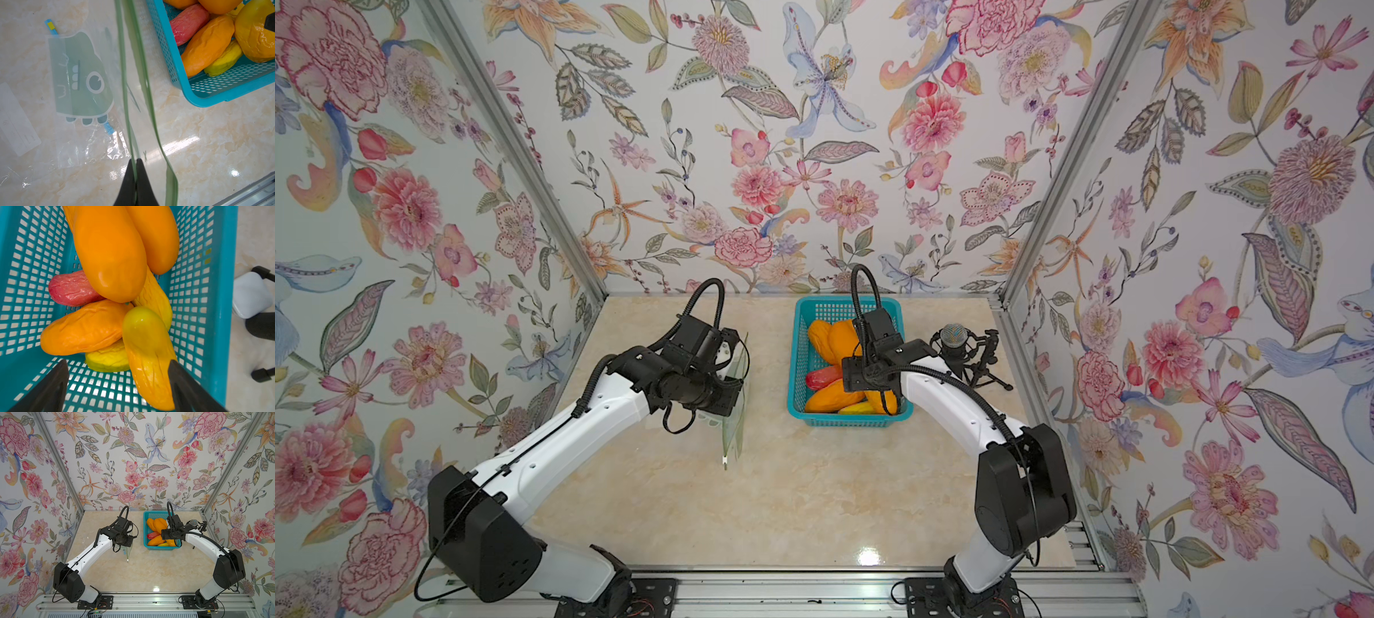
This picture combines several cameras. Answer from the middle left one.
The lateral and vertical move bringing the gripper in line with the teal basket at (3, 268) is 13.5 cm to the left and 5.2 cm up.
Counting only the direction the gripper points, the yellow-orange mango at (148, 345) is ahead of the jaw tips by 3.0 cm.
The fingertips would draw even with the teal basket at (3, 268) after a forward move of 7.8 cm.
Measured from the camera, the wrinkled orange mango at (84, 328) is 15.6 cm away.
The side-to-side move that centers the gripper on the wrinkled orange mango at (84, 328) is 4.6 cm to the left.
